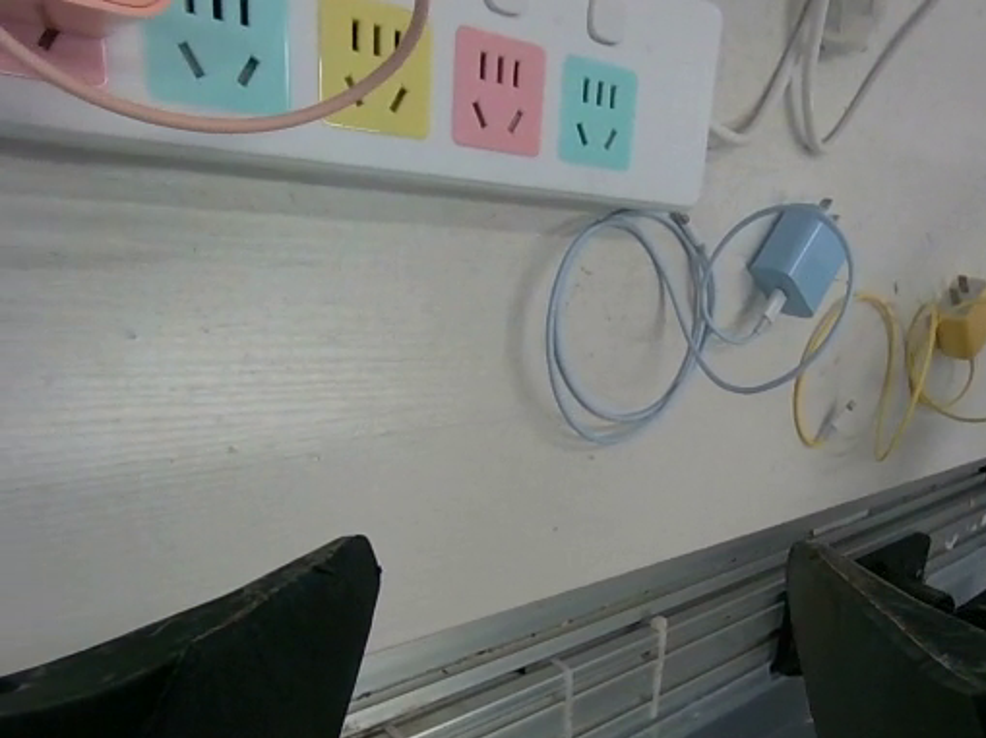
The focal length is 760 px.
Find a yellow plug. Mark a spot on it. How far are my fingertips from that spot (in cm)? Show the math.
Where the fingertips would meet: at (578, 557), depth ≈ 14.9 cm
Yellow plug: at (965, 318), depth ≈ 53.2 cm
Forward = object depth - fingertip depth = 53.2 - 14.9 = 38.3 cm
Right of the fingertips ≈ 25.9 cm
Down from the fingertips ≈ -12.5 cm
Straight-line distance = √(forward² + right² + down²) = √(38.3² + 25.9² + (-12.5)²) = 47.9 cm
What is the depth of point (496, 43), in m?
0.235
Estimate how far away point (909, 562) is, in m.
0.651
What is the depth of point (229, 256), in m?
0.230
